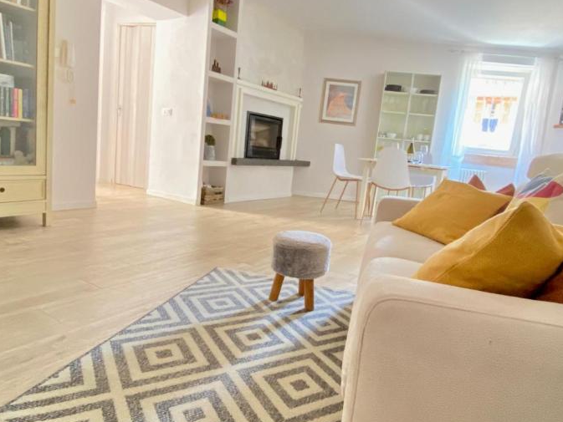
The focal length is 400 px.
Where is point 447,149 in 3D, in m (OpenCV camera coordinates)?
(2.50, -0.92, 5.96)

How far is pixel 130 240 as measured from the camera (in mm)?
2903

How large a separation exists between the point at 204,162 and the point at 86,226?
1712mm

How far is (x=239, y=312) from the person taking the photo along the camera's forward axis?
1.87 meters

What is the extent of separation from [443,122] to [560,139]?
1575 millimetres

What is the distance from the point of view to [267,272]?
2.46 metres

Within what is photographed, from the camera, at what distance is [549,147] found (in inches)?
224

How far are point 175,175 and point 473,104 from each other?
178 inches

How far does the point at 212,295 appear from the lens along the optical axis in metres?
2.03

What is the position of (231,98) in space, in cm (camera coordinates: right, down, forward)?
(-59, -135, 479)

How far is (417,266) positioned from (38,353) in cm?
129

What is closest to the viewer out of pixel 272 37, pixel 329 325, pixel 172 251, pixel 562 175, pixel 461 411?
pixel 461 411

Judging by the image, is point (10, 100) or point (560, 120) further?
point (560, 120)

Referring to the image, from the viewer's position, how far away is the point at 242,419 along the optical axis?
1.16 meters

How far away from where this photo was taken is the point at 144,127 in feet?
17.6

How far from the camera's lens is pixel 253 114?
528 centimetres

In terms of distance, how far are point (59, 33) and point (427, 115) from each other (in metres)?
4.84

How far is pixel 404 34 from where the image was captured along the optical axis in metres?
5.71

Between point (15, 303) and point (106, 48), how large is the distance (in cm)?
470

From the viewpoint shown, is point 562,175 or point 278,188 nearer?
point 562,175

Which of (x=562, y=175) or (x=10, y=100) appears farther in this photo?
(x=10, y=100)

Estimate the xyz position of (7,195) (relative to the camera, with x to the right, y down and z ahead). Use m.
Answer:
(-1.89, -0.11, 2.82)

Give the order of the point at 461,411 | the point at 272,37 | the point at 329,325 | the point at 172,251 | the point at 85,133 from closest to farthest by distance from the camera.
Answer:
1. the point at 461,411
2. the point at 329,325
3. the point at 172,251
4. the point at 85,133
5. the point at 272,37
